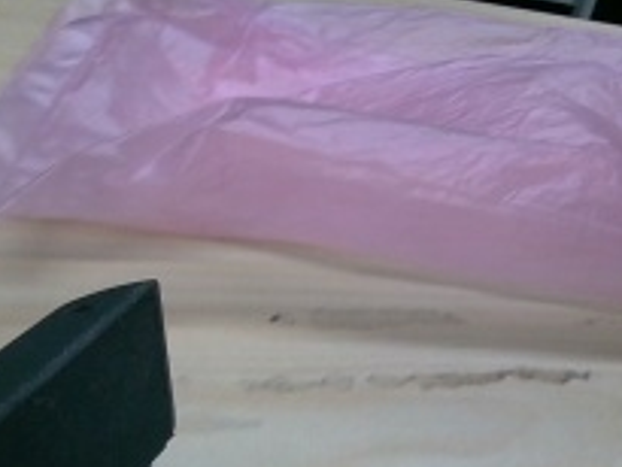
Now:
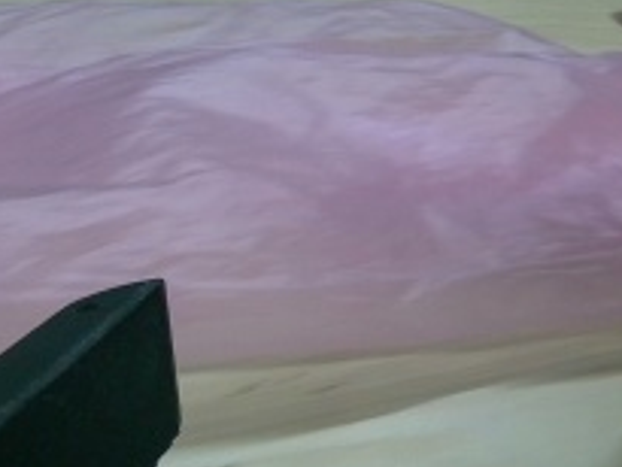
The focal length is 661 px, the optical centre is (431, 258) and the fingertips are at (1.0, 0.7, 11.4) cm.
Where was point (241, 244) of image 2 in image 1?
out of view
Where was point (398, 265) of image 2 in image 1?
out of view
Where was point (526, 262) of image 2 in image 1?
out of view
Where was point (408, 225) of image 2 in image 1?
out of view
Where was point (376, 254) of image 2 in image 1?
out of view
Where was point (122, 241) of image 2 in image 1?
[552, 182]
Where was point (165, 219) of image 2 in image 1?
[581, 173]
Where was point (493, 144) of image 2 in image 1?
out of view
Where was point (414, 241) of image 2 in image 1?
out of view
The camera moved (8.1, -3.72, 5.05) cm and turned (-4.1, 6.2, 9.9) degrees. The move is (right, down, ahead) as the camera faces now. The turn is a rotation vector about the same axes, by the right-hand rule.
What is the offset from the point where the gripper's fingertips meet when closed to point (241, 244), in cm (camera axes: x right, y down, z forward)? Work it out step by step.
Match in image 1: out of view, so can't triangulate
Estimated depth ≈ 17.0 cm
Right of the camera = (x − centre x) × depth ÷ focal length = (241 − 431) × 17.0 ÷ 661 = -4.9 cm
Down from the camera = (y − centre y) × depth ÷ focal length = (244 − 258) × 17.0 ÷ 661 = -0.4 cm
From the fingertips = (right, down, depth) − fingertips = (-4.9, -0.4, 17.0) − (1.0, 0.7, 11.4) = (-5.9, -1.1, 5.6) cm
Between the fingers? no
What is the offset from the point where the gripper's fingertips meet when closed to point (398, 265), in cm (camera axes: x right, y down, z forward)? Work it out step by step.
Match in image 1: out of view, so can't triangulate
Estimated depth ≈ 18.9 cm
Right of the camera = (x − centre x) × depth ÷ focal length = (398 − 431) × 18.9 ÷ 661 = -0.9 cm
Down from the camera = (y − centre y) × depth ÷ focal length = (265 − 258) × 18.9 ÷ 661 = 0.2 cm
From the fingertips = (right, down, depth) − fingertips = (-0.9, 0.2, 18.9) − (1.0, 0.7, 11.4) = (-1.9, -0.5, 7.5) cm
Between the fingers? no
